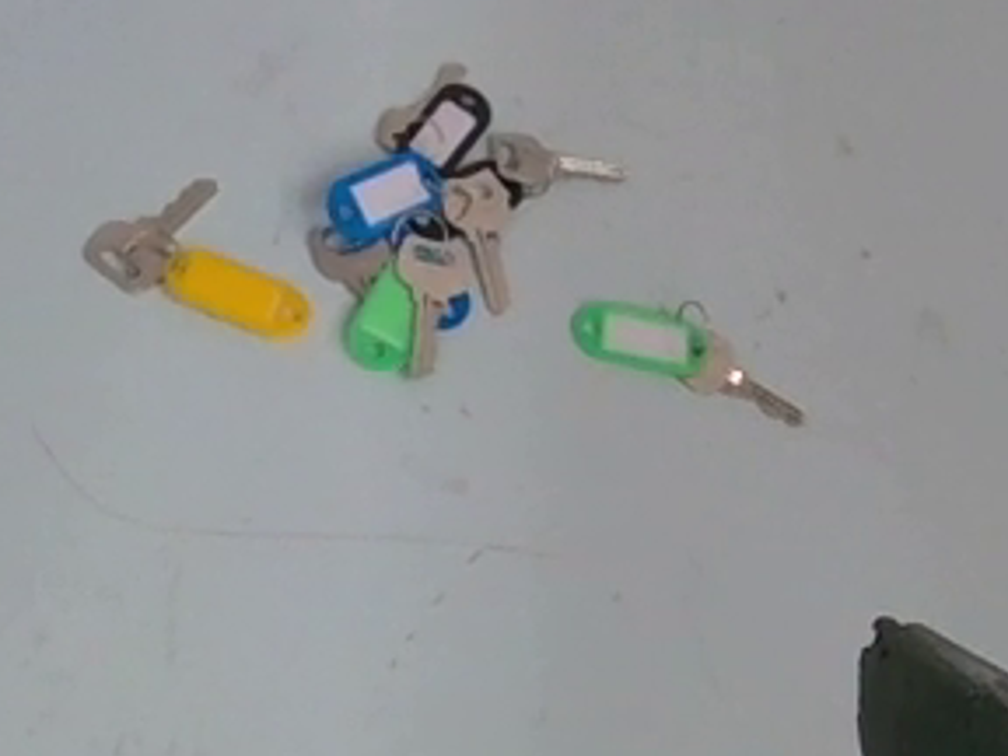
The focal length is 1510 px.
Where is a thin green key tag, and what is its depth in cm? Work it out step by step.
Position in the image: (631, 337)
Endpoints: (570, 326), (704, 350)
Span in the image = sqrt((704 - 570)^2 + (350 - 326)^2) = 136 px
True span: about 4.8 cm
Distance from the camera = focal length * true span / span in the image = 1510 * 4.8 / 136 = 53.3 cm
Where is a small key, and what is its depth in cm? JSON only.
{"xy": [712, 379], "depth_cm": 52.4}
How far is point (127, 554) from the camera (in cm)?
43.8
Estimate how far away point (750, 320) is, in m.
0.543
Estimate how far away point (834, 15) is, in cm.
62.7
